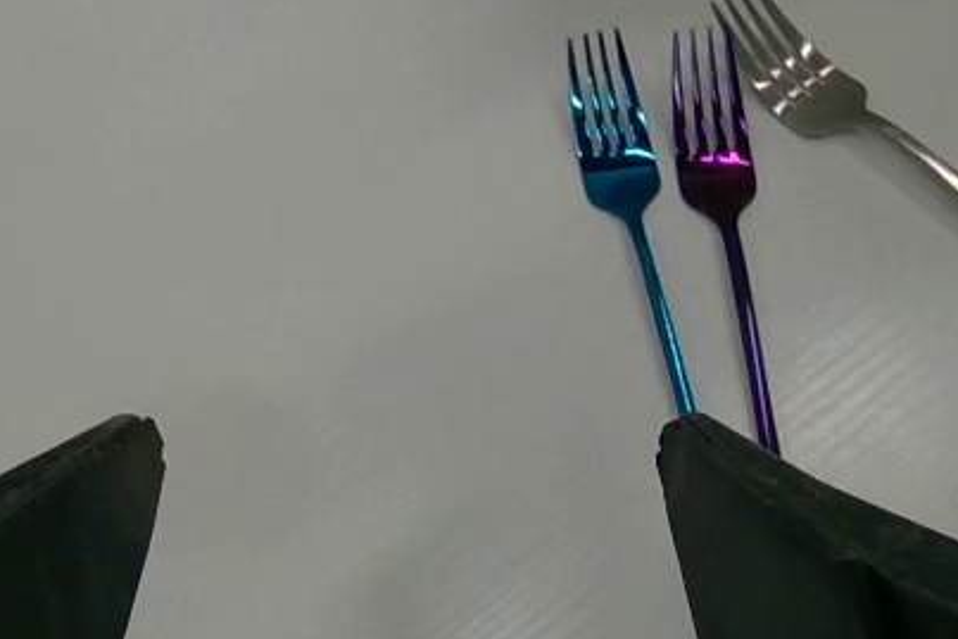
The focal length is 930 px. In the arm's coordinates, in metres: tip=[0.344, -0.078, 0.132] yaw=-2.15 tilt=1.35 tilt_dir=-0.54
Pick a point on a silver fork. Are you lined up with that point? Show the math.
Silver fork: pixel (911, 153)
Spot straight below the gripper: (496, 575)
Gap right in the image ≈ 0.133 m
Gap up in the image ≈ 0.123 m
Image right, in the arm's axes = (cos(yaw), sin(yaw)) = (cos(-2.15), sin(-2.15)) = (-0.547, -0.837)
Image up, in the arm's axes = (-sin(yaw), cos(yaw)) = (0.837, -0.547)
Move = gap right * image right + gap up * image up = 0.133 * (-0.547, -0.837) + 0.123 * (0.837, -0.547) = (0.030, -0.179) m
New position = tip + move = (0.344, -0.078) + (0.030, -0.179) = (0.374, -0.257) m
Distance to move = sqrt(0.030^2 + (-0.179)^2) = 0.181 m
Lined up (within 0.02 m)? 0.181 >= 0.02, so no
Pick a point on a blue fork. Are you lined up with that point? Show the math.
Blue fork: pixel (626, 191)
Spot straight below the gripper: (496, 575)
Gap right in the image ≈ 0.045 m
Gap up in the image ≈ 0.116 m
Image right, in the arm's axes = (cos(yaw), sin(yaw)) = (cos(-2.15), sin(-2.15)) = (-0.547, -0.837)
Image up, in the arm's axes = (-sin(yaw), cos(yaw)) = (0.837, -0.547)
Move = gap right * image right + gap up * image up = 0.045 * (-0.547, -0.837) + 0.116 * (0.837, -0.547) = (0.072, -0.101) m
New position = tip + move = (0.344, -0.078) + (0.072, -0.101) = (0.416, -0.179) m
Distance to move = sqrt(0.072^2 + (-0.101)^2) = 0.124 m
Lined up (within 0.02 m)? 0.124 >= 0.02, so no
